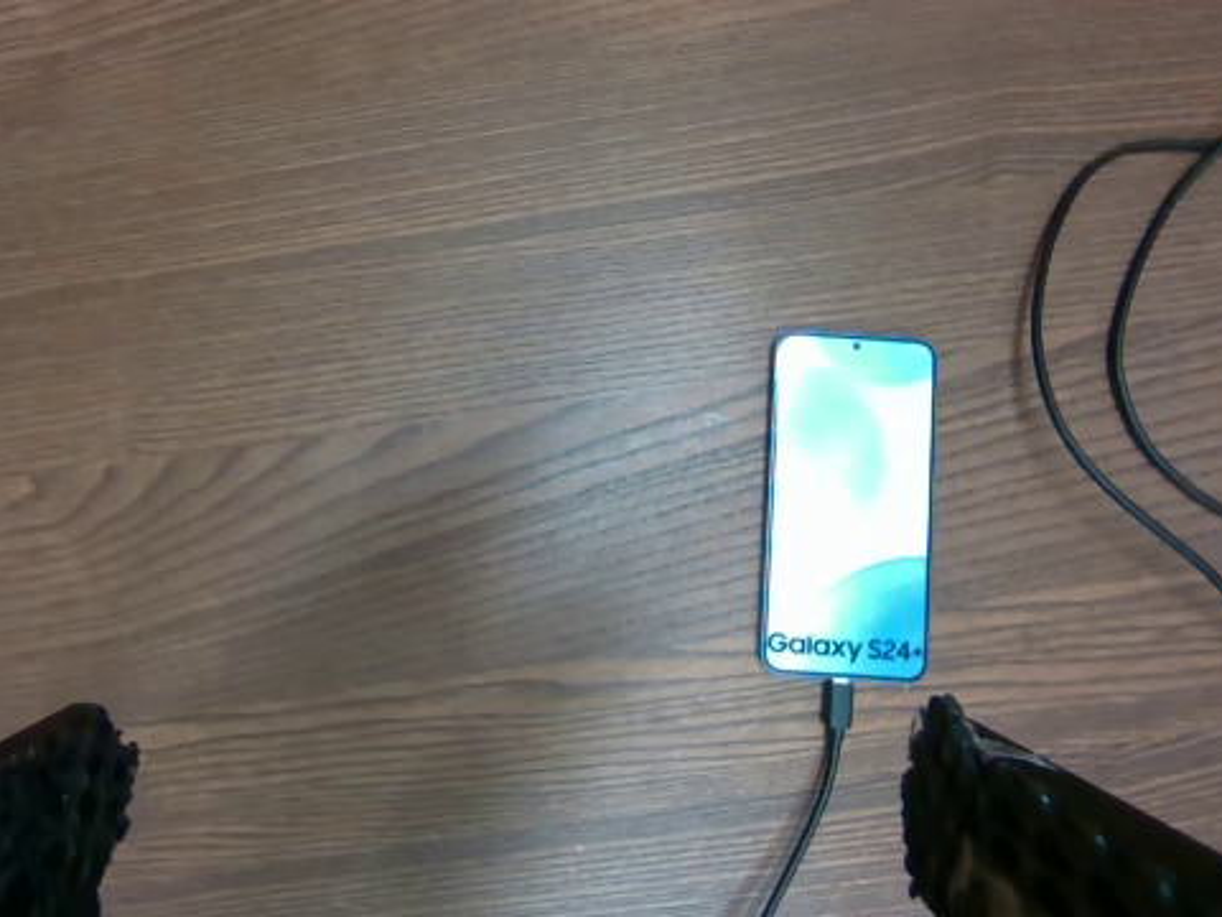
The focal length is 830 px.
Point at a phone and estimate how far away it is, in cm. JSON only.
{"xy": [856, 383], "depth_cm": 38.6}
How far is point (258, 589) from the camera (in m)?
0.388
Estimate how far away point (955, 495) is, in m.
0.390
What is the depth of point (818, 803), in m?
0.373
